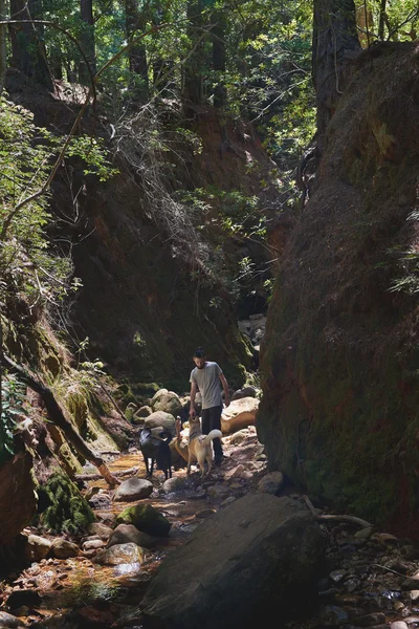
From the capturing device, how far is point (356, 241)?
747 cm

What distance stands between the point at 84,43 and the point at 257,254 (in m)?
9.41

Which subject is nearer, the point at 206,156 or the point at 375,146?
the point at 375,146

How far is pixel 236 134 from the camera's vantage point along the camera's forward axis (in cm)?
2577

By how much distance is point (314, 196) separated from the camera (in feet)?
29.8

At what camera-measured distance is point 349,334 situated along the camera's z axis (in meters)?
6.95

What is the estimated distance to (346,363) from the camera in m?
6.85

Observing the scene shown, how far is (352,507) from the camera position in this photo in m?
6.36

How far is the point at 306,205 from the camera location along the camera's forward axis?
9344mm

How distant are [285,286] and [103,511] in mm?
3669

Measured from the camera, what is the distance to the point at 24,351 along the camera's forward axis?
9.51 meters

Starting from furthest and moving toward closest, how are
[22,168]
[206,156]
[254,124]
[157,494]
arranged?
[254,124] → [206,156] → [22,168] → [157,494]

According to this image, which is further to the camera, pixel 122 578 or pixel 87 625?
pixel 122 578

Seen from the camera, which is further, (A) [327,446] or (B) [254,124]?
(B) [254,124]

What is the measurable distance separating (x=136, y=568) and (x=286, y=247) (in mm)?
4888

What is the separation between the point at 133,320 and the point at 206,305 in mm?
3038

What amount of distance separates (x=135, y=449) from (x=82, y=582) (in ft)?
22.6

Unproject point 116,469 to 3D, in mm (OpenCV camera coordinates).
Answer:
(-1546, 2577, 11008)

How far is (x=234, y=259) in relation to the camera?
74.5ft

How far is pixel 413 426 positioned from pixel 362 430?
31.3 inches

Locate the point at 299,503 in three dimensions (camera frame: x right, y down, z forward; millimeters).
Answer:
(755, 1594, 5562)

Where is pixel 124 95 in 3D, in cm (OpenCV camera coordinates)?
(-240, -614, 1855)

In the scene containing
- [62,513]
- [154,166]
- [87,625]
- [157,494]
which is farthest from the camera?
[154,166]
